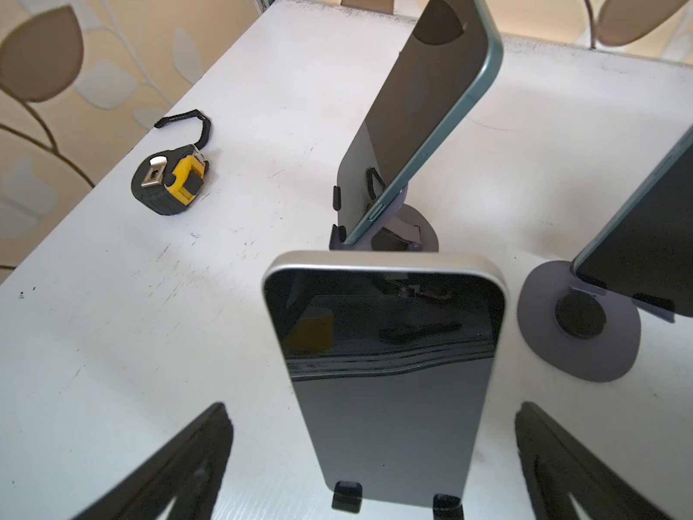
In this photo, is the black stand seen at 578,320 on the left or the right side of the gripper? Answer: right
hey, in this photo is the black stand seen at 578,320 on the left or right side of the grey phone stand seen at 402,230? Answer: right
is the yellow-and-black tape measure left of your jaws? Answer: yes
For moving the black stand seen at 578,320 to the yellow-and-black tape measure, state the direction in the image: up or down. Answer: up
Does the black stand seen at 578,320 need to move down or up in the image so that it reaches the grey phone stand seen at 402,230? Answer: up
